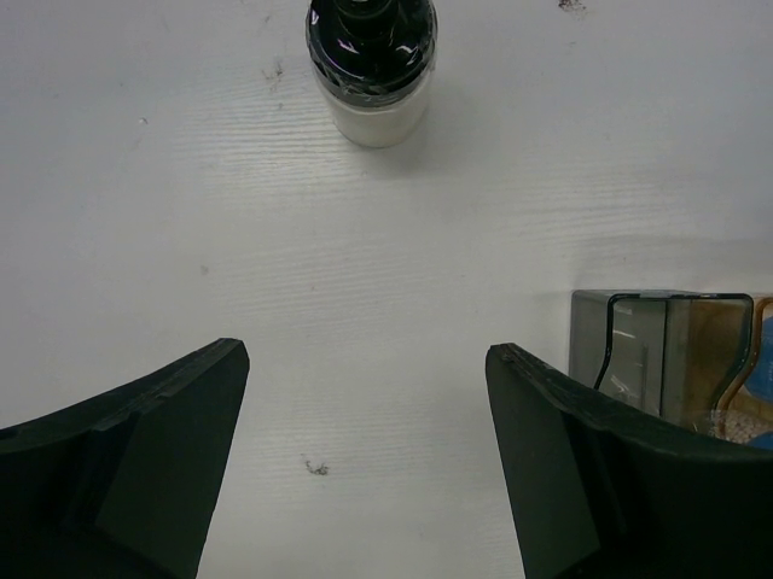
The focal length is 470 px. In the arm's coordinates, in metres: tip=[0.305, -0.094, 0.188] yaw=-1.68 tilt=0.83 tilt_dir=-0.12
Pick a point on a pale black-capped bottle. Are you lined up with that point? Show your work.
Pale black-capped bottle: pixel (368, 60)
Spot straight below the gripper: (370, 308)
Error right in the image ≈ 0.000 m
Error up in the image ≈ 0.115 m
Image right, in the arm's axes = (cos(yaw), sin(yaw)) = (cos(-1.68), sin(-1.68)) = (-0.109, -0.994)
Image up, in the arm's axes = (-sin(yaw), cos(yaw)) = (0.994, -0.109)
Move = error right × image right + error up × image up = 0.000 × (-0.109, -0.994) + 0.115 × (0.994, -0.109) = (0.114, -0.013) m
Goal = tip + move = (0.305, -0.094) + (0.114, -0.013) = (0.419, -0.107) m
Distance to move = √(0.114² + (-0.013)²) = 0.115 m
Lined up (within 0.02 m)? 0.115 ≥ 0.02, so no
